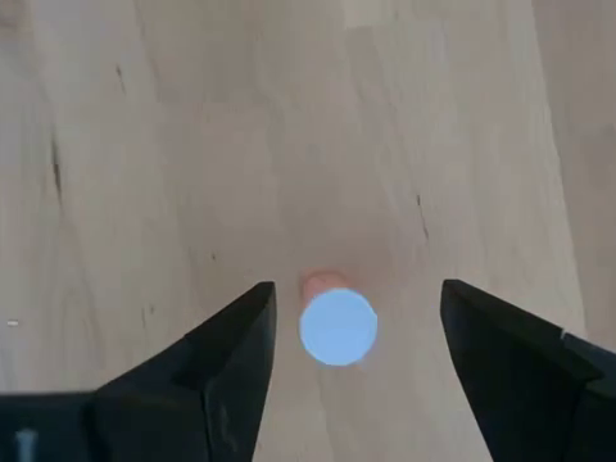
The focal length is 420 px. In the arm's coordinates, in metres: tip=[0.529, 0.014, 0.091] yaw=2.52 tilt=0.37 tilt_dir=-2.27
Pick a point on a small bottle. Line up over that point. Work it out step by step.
Small bottle: pixel (339, 318)
Going straight down, the gripper lands at: (342, 270)
Error right in the picture ≈ -0.006 m
Error up in the picture ≈ -0.010 m
Picture right, in the arm's axes = (cos(yaw), sin(yaw)) = (cos(2.52), sin(2.52)) = (-0.813, 0.582)
Picture up, in the arm's axes = (-sin(yaw), cos(yaw)) = (-0.582, -0.813)
Move = error right × picture right + error up × picture up = -0.006 × (-0.813, 0.582) + (-0.010) × (-0.582, -0.813) = (0.011, 0.005) m
Target = tip + move = (0.529, 0.014) + (0.011, 0.005) = (0.540, 0.019) m
Length of the move = √(0.011² + 0.005²) = 0.012 m
Lined up to begin with (within 0.02 m)? 0.012 < 0.02, so yes
